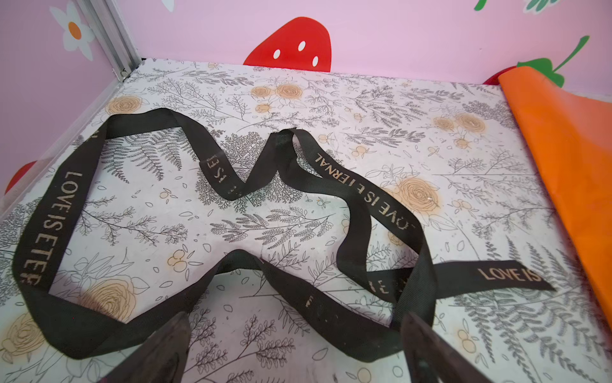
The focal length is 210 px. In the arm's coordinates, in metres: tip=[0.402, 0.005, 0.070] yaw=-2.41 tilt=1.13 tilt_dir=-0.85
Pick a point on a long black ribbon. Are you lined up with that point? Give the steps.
Long black ribbon: pixel (86, 334)
Spot straight below the gripper: (293, 343)
Offset right in the image ≈ -0.128 m
Offset up in the image ≈ 0.004 m
Image right, in the arm's axes = (cos(yaw), sin(yaw)) = (cos(-2.41), sin(-2.41)) = (-0.744, -0.668)
Image up, in the arm's axes = (-sin(yaw), cos(yaw)) = (0.668, -0.744)
Move = offset right × image right + offset up × image up = -0.128 × (-0.744, -0.668) + 0.004 × (0.668, -0.744) = (0.098, 0.083) m
Goal = tip + move = (0.402, 0.005) + (0.098, 0.083) = (0.500, 0.088) m
Distance to move = √(0.098² + 0.083²) = 0.128 m
Lined up (within 0.02 m)? 0.128 ≥ 0.02, so no
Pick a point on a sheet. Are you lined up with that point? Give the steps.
Sheet: pixel (430, 137)
Spot straight below the gripper: (293, 343)
Offset right in the image ≈ 0.175 m
Offset up in the image ≈ 0.207 m
Image right, in the arm's axes = (cos(yaw), sin(yaw)) = (cos(-2.41), sin(-2.41)) = (-0.744, -0.668)
Image up, in the arm's axes = (-sin(yaw), cos(yaw)) = (0.668, -0.744)
Move = offset right × image right + offset up × image up = 0.175 × (-0.744, -0.668) + 0.207 × (0.668, -0.744) = (0.008, -0.271) m
Goal = tip + move = (0.402, 0.005) + (0.008, -0.271) = (0.410, -0.266) m
Distance to move = √(0.008² + (-0.271)²) = 0.271 m
Lined up (within 0.02 m)? 0.271 ≥ 0.02, so no
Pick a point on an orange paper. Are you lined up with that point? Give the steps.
Orange paper: pixel (549, 107)
Spot straight below the gripper: (293, 343)
Offset right in the image ≈ 0.327 m
Offset up in the image ≈ 0.236 m
Image right, in the arm's axes = (cos(yaw), sin(yaw)) = (cos(-2.41), sin(-2.41)) = (-0.744, -0.668)
Image up, in the arm's axes = (-sin(yaw), cos(yaw)) = (0.668, -0.744)
Move = offset right × image right + offset up × image up = 0.327 × (-0.744, -0.668) + 0.236 × (0.668, -0.744) = (-0.086, -0.394) m
Goal = tip + move = (0.402, 0.005) + (-0.086, -0.394) = (0.316, -0.389) m
Distance to move = √((-0.086)² + (-0.394)²) = 0.403 m
Lined up (within 0.02 m)? 0.403 ≥ 0.02, so no
